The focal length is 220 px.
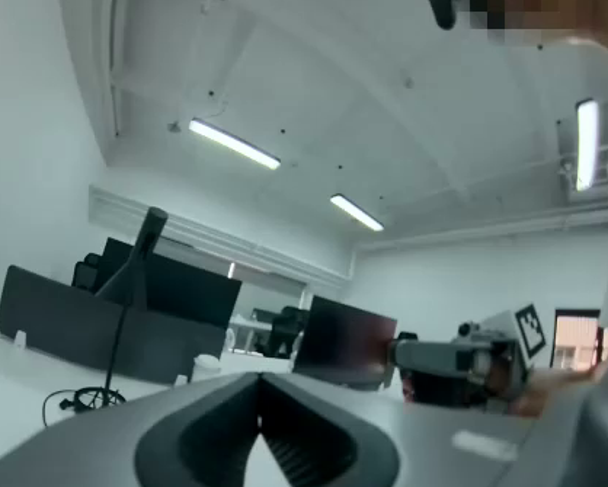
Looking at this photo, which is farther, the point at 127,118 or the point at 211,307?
the point at 127,118

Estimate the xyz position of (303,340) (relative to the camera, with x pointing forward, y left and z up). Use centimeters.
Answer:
(81.5, -0.7, -38.0)

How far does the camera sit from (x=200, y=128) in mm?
2261

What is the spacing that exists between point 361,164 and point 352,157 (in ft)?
0.697

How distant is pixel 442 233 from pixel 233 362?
12.957 feet

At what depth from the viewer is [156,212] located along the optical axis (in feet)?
1.275

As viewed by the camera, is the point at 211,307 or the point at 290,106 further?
the point at 290,106

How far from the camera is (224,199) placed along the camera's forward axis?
3765 millimetres

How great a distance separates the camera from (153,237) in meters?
0.395

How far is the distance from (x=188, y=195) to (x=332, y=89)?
2686 mm

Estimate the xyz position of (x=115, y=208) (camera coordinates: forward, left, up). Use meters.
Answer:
(2.706, 2.954, 0.655)

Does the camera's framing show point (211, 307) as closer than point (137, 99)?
Yes

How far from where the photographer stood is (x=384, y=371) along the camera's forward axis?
44.86 inches

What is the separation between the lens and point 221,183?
12.371 feet

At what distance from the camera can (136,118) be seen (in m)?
2.653

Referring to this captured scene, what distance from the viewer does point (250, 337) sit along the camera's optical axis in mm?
3676

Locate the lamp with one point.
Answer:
(124, 317)

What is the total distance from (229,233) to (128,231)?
5.563 ft
